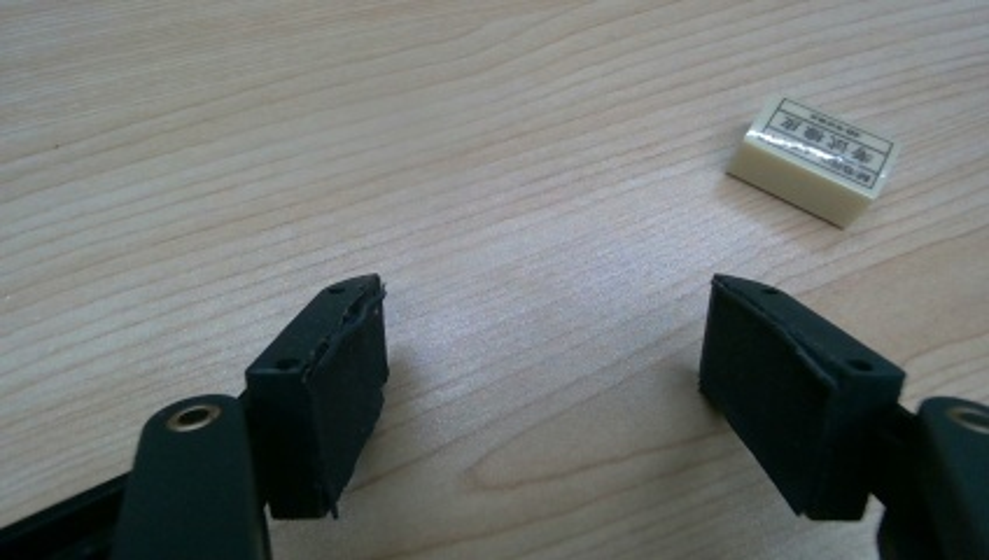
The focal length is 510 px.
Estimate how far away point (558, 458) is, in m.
0.10
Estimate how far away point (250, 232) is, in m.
0.12
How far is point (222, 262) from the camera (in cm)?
12.1
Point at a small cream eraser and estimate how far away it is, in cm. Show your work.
Pixel: (812, 157)
Endpoints: (752, 129), (880, 190)
Span in pixels = √((880 - 752)² + (190 - 129)²) = 142 px
True span ≈ 3.1 cm
Distance = focal length × true span / span in pixels = 510 × 3.1 / 142 = 11.1 cm
